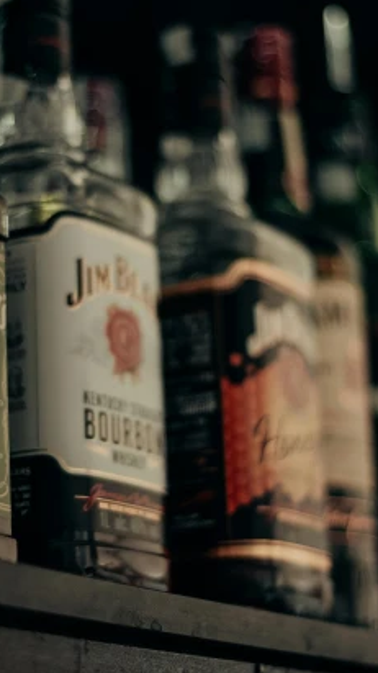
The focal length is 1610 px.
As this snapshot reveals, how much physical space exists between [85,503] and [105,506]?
0.01m

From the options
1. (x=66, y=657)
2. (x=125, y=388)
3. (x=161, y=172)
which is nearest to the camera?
(x=66, y=657)

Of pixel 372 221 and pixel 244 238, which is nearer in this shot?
pixel 244 238

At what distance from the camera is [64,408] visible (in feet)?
2.68

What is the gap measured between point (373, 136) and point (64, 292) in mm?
710

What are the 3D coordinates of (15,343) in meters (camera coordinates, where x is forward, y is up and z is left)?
(0.83, 0.00, 0.09)

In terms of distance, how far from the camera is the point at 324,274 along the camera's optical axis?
109 centimetres

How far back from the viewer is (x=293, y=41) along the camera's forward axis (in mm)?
1320

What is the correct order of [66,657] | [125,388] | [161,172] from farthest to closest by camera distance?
[161,172]
[125,388]
[66,657]

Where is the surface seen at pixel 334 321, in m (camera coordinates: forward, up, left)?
(1.08, 0.01, -0.10)

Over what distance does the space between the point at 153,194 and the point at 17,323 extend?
53 centimetres

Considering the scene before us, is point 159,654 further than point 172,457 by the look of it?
No

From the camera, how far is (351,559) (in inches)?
41.0

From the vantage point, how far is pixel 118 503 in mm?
823

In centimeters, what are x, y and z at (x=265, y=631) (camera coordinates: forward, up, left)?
(84, -15, -4)

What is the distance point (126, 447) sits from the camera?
84cm

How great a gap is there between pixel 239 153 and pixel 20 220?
1.02 feet

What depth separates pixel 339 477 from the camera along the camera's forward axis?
105cm

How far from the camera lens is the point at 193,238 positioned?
37.6 inches

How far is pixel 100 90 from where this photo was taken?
1049 mm

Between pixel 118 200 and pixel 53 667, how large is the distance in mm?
289

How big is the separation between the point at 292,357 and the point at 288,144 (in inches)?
8.9
